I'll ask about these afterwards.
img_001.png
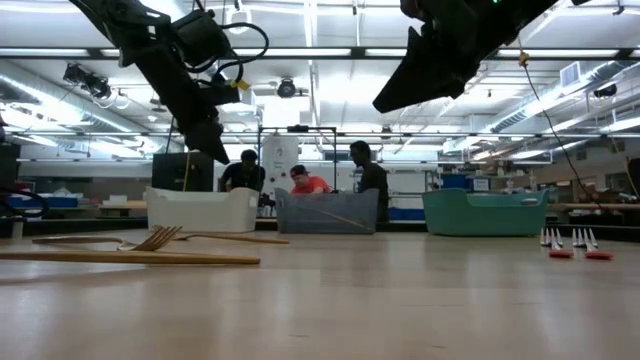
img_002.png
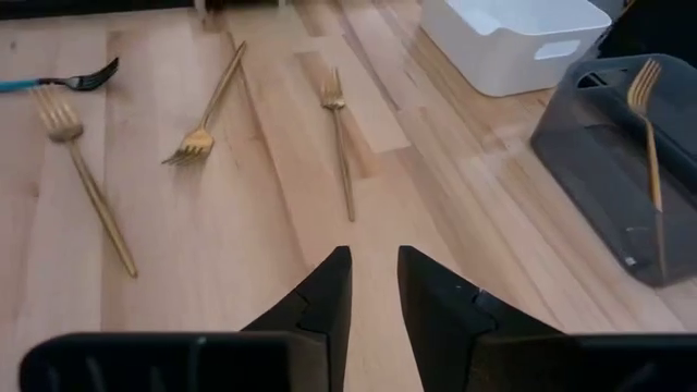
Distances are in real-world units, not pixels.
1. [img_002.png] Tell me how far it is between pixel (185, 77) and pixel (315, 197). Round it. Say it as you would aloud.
twenty-one centimetres
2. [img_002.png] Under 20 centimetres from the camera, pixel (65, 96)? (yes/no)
no
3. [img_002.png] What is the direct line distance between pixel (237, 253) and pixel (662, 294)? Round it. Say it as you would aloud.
thirty-four centimetres
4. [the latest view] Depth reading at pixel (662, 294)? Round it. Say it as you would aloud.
twenty-eight centimetres
